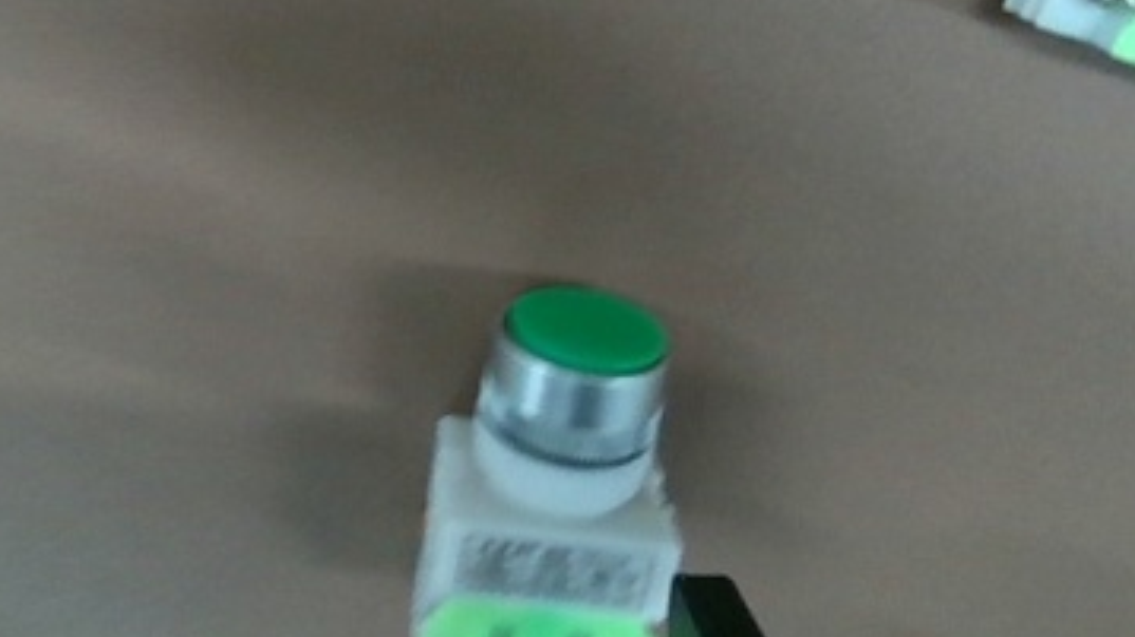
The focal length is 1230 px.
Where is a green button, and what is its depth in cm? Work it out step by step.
Location: (591, 331)
Edge pixels: (507, 307), (666, 353)
Span in pixels = √((666 − 507)² + (353 − 307)²) = 166 px
Physical span ≈ 2.6 cm
Distance = focal length × physical span / span in pixels = 1230 × 2.6 / 166 = 19.3 cm
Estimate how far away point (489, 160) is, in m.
0.193
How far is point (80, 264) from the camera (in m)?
0.200
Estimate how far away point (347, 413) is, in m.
0.209
